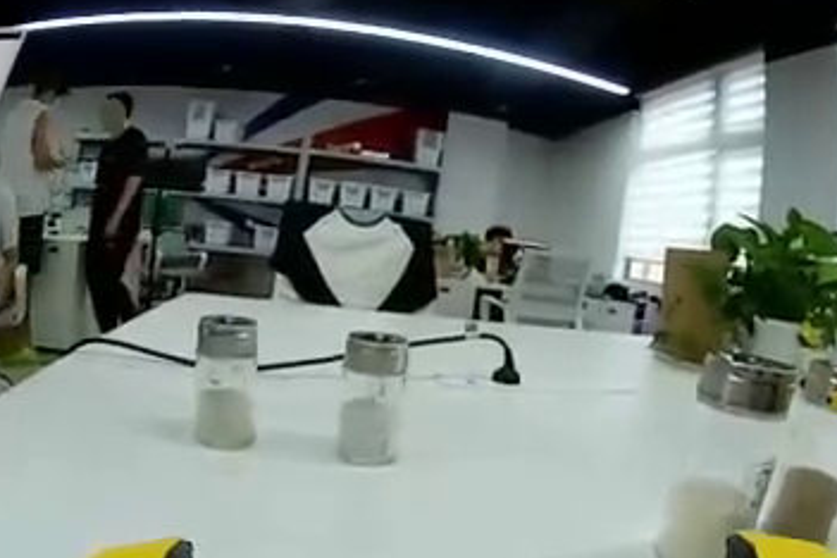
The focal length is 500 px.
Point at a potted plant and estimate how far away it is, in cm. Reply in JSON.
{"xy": [795, 292], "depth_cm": 81.5}
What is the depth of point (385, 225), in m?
1.395
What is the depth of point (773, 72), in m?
2.469
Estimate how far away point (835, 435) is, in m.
0.241
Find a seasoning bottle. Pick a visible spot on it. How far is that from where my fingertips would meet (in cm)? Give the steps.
Where the fingertips would meet: pixel (455, 517), depth ≈ 12.4 cm
Seasoning bottle: pixel (377, 354), depth ≈ 32.8 cm
Ahead = object depth - fingertip depth = 32.8 - 12.4 = 20.4 cm
Right of the fingertips ≈ -5.5 cm
Down from the fingertips ≈ -3.1 cm
Straight-line distance = √(ahead² + right² + down²) = √(20.4² + (-5.5)² + (-3.1)²) = 21.4 cm
